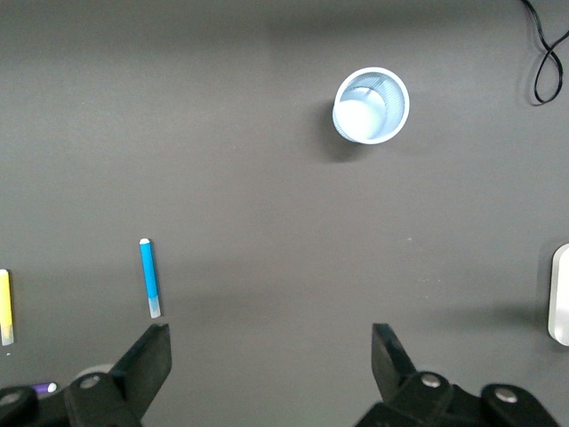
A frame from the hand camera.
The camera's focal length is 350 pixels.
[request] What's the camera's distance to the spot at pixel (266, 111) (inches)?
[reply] 20.2 in
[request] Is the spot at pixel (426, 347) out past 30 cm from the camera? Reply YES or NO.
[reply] YES
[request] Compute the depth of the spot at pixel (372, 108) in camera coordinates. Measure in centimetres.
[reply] 50.2 cm
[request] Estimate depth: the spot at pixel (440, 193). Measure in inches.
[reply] 20.8 in
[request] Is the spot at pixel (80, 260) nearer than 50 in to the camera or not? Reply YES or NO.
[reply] YES
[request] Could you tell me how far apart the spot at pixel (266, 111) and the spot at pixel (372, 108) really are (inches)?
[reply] 6.2 in
